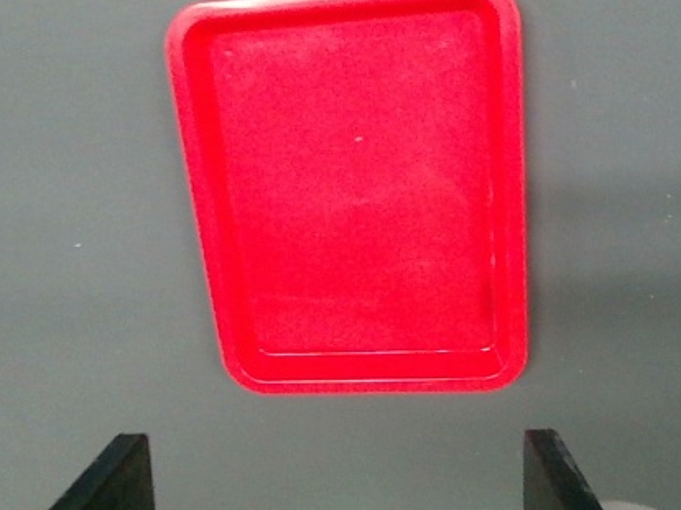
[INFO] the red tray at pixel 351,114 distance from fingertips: 376 mm
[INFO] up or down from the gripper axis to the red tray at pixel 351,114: up
